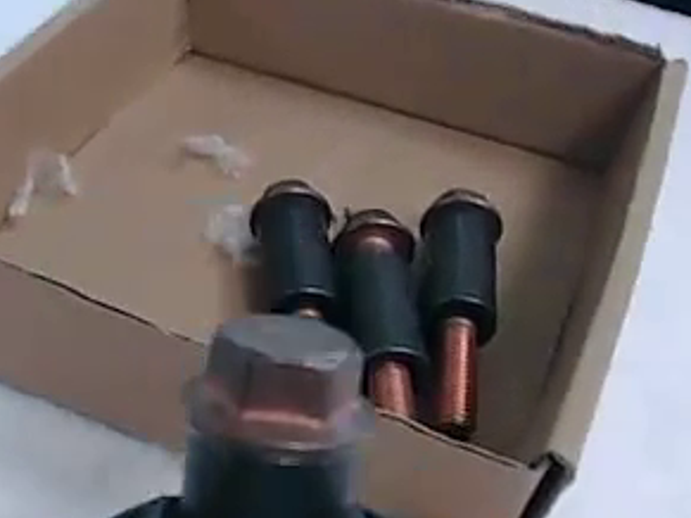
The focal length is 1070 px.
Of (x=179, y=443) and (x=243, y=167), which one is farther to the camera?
(x=243, y=167)

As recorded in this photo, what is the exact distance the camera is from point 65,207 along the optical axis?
289mm

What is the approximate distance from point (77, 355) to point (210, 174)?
0.337 feet

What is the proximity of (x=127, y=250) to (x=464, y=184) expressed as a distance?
104mm

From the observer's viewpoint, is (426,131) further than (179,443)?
Yes

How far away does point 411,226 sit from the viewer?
0.995 feet

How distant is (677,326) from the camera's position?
29.1 centimetres

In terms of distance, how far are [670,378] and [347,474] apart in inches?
7.12

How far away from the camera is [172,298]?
269 mm

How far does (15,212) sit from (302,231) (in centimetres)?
7.6

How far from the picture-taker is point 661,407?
26.7 centimetres

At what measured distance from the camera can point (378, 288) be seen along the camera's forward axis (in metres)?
0.255

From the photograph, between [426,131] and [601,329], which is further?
[426,131]

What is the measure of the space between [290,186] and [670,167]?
0.136 m

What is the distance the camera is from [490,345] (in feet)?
0.890

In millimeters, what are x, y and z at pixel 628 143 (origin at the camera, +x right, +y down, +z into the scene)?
(79, -32, 309)

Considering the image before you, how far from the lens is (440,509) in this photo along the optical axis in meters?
0.204

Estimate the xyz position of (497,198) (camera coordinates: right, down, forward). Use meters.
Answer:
(0.044, -0.017, 0.319)

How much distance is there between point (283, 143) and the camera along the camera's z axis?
1.074 feet

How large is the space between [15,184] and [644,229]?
156mm

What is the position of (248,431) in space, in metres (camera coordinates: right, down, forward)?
(-0.010, 0.018, 0.110)
